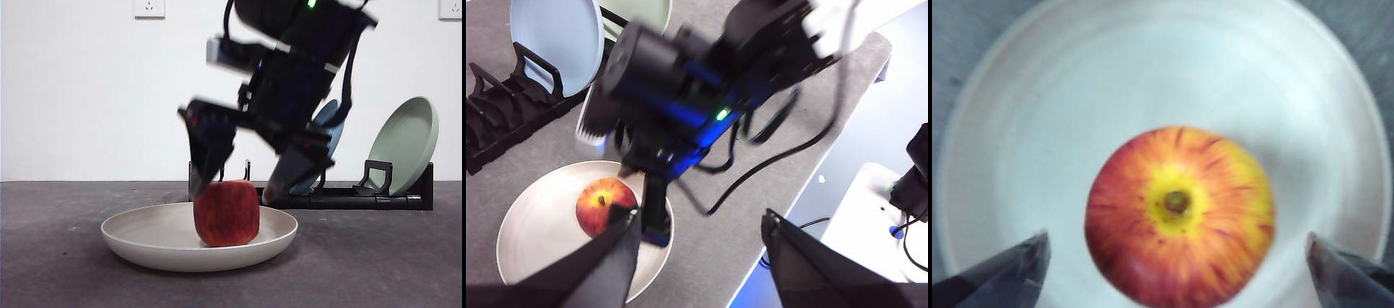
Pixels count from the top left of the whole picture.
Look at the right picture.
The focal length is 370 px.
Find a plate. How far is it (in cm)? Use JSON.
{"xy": [1158, 57], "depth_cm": 20.3}
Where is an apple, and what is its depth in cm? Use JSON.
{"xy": [1178, 217], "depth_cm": 12.0}
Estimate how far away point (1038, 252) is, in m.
0.12
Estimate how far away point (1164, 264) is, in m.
0.12
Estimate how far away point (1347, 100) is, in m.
0.17
